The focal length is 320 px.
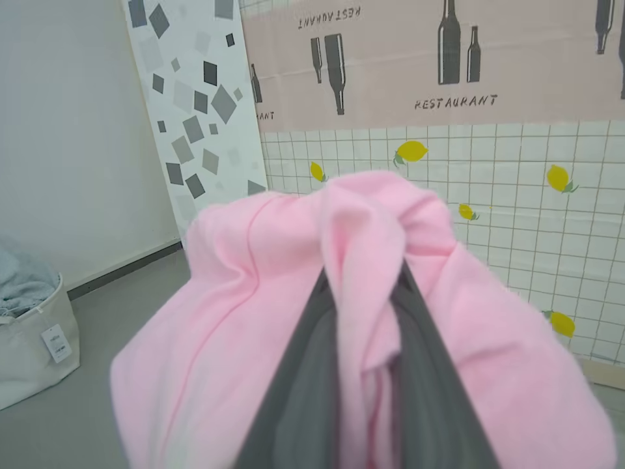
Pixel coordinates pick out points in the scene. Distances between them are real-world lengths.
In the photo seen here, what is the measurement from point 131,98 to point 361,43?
128.0 centimetres

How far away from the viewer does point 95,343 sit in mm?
1215

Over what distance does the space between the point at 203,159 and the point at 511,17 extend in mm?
1000

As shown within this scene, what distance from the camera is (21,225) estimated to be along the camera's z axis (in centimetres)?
132.6

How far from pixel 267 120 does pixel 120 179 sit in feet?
3.26

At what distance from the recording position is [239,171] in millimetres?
1086

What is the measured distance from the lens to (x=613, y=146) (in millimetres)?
508

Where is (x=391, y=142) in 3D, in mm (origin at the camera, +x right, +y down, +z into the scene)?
(194, -229, 751)

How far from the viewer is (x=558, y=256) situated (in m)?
0.63

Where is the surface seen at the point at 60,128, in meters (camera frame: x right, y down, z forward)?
(-1.023, -0.432, 1.365)

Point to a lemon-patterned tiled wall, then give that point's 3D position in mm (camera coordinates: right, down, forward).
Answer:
(588,215), at (561, -38, 570)

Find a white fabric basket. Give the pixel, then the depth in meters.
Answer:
(3, 339), 0.946 meters

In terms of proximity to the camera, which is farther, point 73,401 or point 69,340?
point 69,340

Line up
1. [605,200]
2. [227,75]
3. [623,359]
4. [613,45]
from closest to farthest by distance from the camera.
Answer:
[613,45] → [605,200] → [623,359] → [227,75]

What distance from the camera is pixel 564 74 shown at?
514mm

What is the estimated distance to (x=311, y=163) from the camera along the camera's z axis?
0.91m

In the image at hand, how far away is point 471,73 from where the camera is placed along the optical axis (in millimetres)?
601

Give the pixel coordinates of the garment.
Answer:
(250, 312)

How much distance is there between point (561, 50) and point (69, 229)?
179.2cm

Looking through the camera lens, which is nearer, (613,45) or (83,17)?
(613,45)
